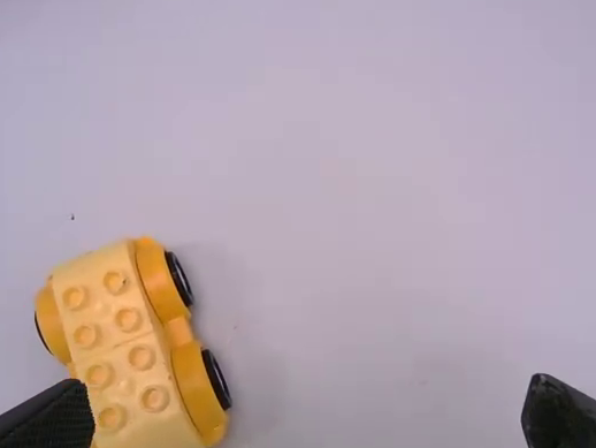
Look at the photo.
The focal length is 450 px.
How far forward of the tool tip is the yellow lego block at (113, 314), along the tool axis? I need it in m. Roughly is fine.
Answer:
0.07 m from the fingertips.
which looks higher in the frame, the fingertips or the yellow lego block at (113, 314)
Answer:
In the frame, the yellow lego block at (113, 314) appears higher than the fingertips.
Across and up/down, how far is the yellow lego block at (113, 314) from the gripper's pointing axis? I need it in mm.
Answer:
You'd move 73 mm to the left and 28 mm down.
